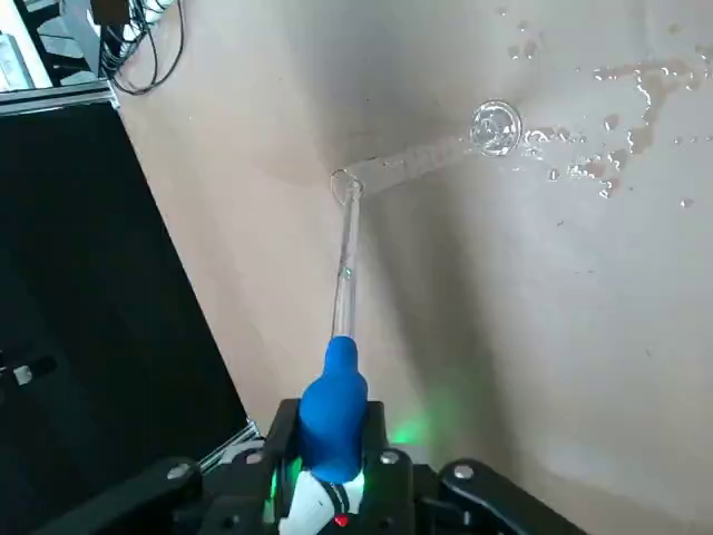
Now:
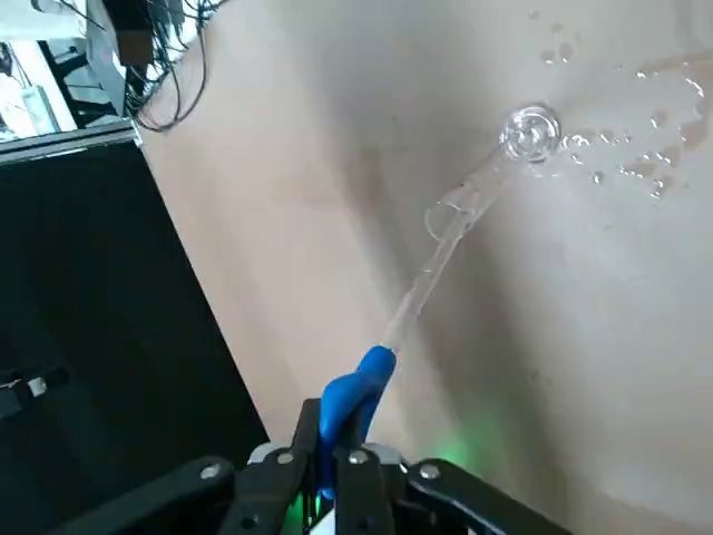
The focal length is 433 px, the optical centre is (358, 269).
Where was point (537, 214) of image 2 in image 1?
[498, 205]
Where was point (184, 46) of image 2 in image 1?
[161, 7]
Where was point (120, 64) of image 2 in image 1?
[94, 22]
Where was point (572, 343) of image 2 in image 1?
[524, 329]
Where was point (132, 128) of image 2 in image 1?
[108, 89]
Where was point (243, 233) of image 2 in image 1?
[221, 204]
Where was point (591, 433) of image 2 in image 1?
[537, 411]
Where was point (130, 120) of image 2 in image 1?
[107, 81]
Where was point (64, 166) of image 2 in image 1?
[37, 126]
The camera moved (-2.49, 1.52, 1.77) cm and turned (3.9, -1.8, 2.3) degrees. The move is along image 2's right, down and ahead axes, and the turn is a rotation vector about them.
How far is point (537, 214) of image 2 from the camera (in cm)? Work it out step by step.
Match in image 1: (498, 205)
Lens distortion: small
With the camera's turn undone = (498, 205) rotated by (-3.9, 1.8, -2.3) degrees = (510, 229)
Shift in x = 510 - 537 = -27 px
Pixels from centre = 510 - 358 = 152 px
Depth = (focal length · move right - pixels from centre · move ahead) / shift = (433 · (-2.49) - 152 · 1.77) / (-27) = (-1078.17 - 269.04) / (-27) = -1347.21 / (-27) = 49.9 cm
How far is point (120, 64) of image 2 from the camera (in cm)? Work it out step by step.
Match in image 1: (94, 22)
Lens distortion: small
With the camera's turn undone = (94, 22) rotated by (-3.9, 1.8, -2.3) degrees = (112, 73)
Shift in y = 73 - 64 = 9 px, too small to triangulate
Estimated depth ≈ 91.4 cm
